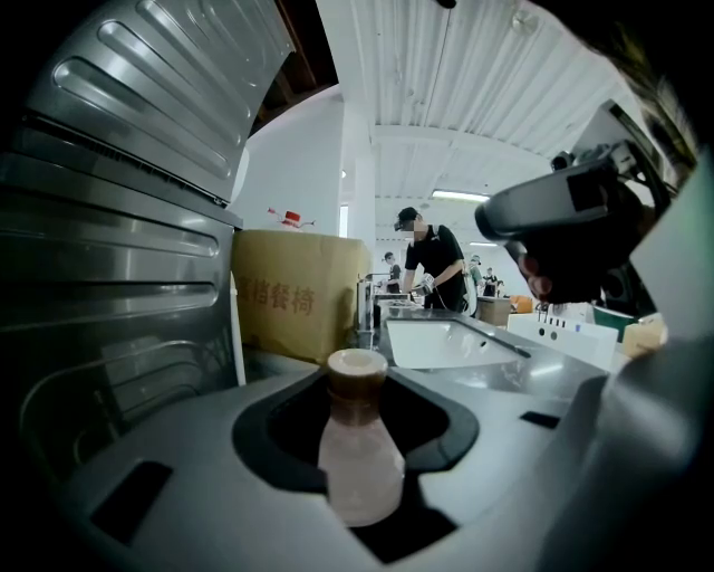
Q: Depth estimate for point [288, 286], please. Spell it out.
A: Fifty-three centimetres.
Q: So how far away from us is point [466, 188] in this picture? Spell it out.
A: Two hundred fifty-two centimetres.
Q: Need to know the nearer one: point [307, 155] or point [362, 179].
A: Point [307, 155].
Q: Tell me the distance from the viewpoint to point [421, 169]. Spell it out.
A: Two hundred twenty-six centimetres.
